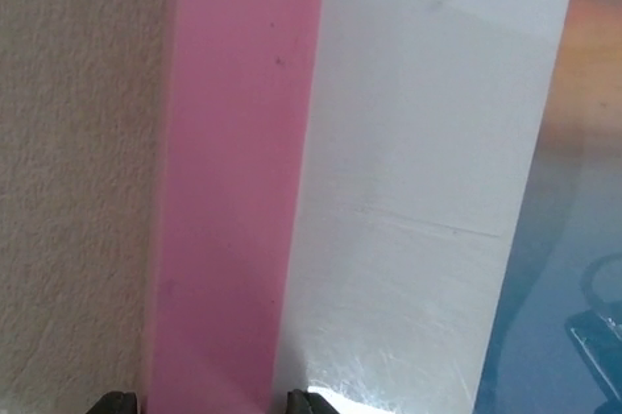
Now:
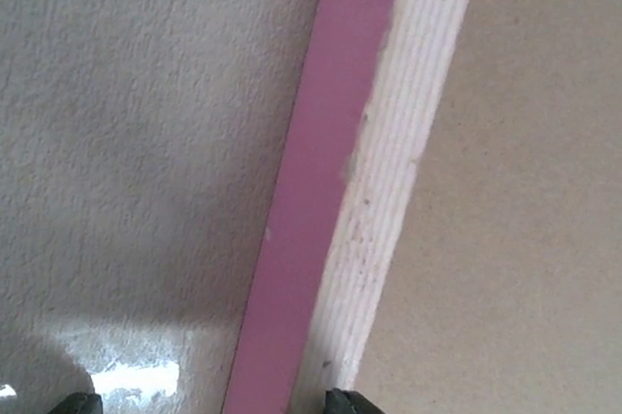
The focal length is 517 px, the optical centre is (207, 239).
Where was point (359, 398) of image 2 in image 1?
on the gripper
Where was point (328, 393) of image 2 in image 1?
on the gripper
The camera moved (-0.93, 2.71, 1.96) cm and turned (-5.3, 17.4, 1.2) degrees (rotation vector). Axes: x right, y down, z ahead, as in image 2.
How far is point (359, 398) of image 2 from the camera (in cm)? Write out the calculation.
In image 1: it moves with the camera, so can't triangulate
Depth ≈ 8.6 cm
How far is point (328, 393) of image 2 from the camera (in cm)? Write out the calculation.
In image 1: it moves with the camera, so can't triangulate
Depth ≈ 9.4 cm
